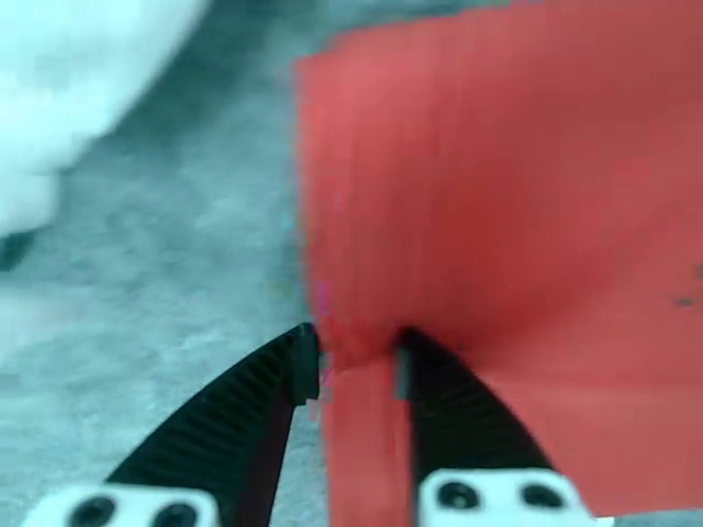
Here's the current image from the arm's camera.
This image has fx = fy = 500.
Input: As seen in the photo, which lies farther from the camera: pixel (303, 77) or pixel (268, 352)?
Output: Pixel (268, 352)
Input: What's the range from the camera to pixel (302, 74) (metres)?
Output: 0.078 m
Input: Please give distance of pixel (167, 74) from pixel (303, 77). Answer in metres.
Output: 0.021 m
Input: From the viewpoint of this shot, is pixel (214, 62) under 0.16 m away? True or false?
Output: True
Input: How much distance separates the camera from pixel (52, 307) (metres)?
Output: 0.102 m
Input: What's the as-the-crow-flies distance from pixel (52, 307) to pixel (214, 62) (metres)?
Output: 0.062 m
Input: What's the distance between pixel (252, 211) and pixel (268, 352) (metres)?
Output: 0.035 m
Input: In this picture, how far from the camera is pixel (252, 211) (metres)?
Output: 0.090 m
